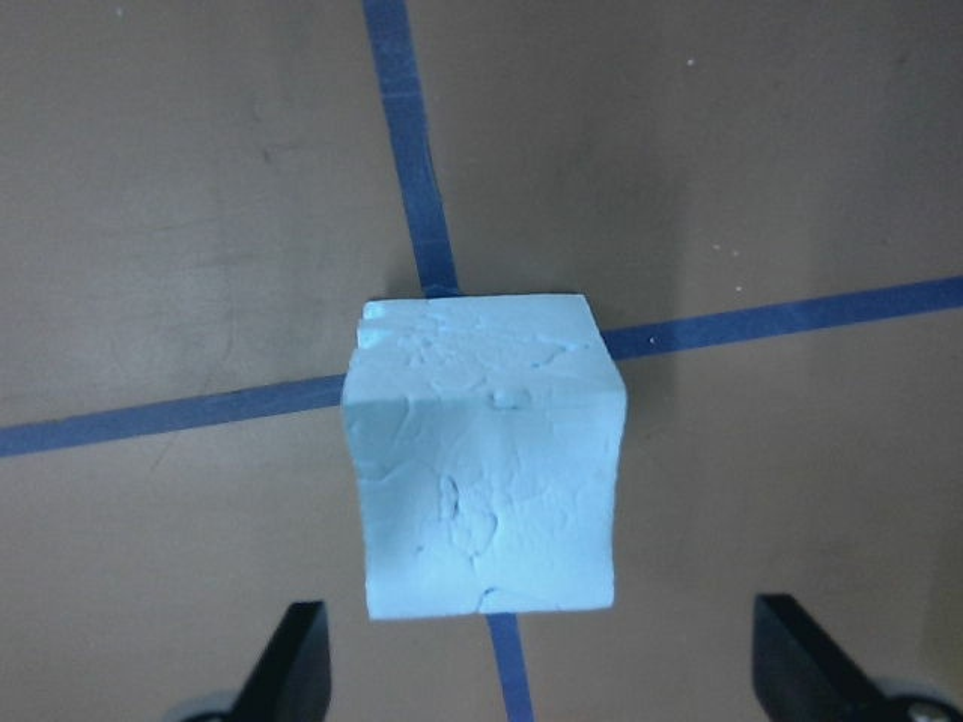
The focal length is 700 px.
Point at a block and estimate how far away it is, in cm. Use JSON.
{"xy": [483, 402], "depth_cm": 14.2}
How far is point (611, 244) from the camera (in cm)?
19.0
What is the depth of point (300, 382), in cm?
20.3
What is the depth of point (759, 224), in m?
0.189
